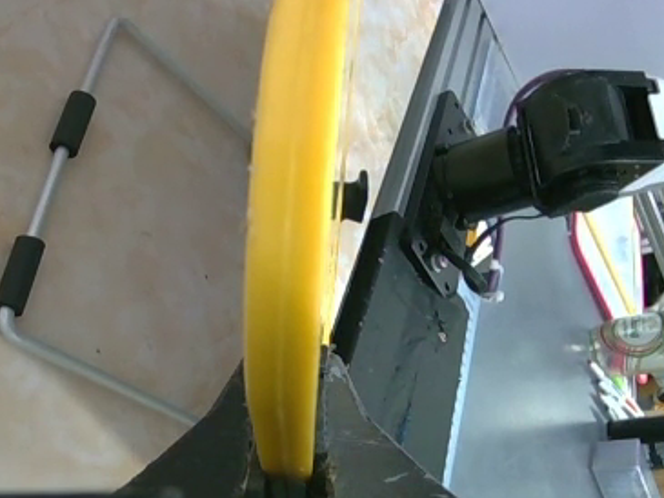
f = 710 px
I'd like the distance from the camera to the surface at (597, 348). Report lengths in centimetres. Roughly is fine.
83 centimetres

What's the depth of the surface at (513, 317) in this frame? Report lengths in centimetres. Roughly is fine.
64 centimetres

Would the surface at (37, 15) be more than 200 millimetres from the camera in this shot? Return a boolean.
true

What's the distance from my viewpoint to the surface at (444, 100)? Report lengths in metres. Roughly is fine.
0.60 metres

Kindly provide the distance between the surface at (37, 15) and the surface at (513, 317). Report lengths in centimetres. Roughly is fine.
49 centimetres

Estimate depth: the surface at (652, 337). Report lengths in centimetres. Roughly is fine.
77 centimetres

